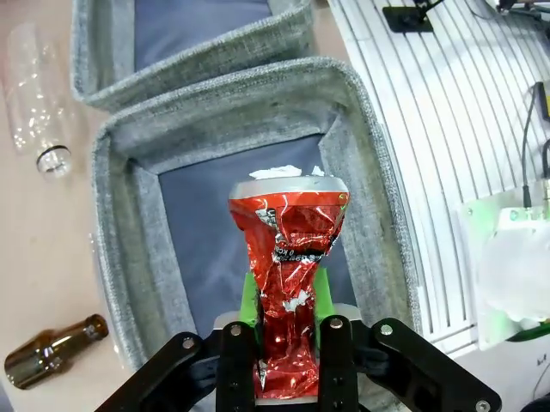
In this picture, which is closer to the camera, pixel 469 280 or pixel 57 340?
pixel 57 340

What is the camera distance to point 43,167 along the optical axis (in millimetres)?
250

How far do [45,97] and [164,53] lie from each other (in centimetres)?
14.5

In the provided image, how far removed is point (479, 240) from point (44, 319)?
1.982ft

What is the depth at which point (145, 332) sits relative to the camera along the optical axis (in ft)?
0.772

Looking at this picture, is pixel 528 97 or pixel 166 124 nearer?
pixel 166 124

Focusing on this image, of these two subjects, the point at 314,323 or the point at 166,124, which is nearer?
the point at 314,323

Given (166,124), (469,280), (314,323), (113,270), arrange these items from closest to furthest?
(314,323)
(113,270)
(166,124)
(469,280)

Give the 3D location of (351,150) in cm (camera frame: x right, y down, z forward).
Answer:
(6.9, -5.5, 27.6)

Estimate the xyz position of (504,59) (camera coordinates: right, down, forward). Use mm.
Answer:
(426, -282, 419)

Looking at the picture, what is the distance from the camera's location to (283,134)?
0.285 meters

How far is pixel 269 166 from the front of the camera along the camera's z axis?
0.289m

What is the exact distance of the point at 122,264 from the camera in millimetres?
231

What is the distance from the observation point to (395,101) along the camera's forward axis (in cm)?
42.5

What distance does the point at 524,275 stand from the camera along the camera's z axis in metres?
0.301

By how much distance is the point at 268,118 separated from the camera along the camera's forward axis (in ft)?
0.880

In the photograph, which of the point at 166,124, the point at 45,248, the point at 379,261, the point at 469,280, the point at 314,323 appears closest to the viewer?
the point at 314,323

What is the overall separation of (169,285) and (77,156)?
18.4 cm

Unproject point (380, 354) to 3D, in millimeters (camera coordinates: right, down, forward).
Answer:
(36, 50, 96)

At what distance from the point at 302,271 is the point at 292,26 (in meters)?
0.182

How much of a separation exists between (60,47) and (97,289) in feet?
1.087

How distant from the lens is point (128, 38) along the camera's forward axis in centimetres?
29.8

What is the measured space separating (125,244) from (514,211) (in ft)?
1.663
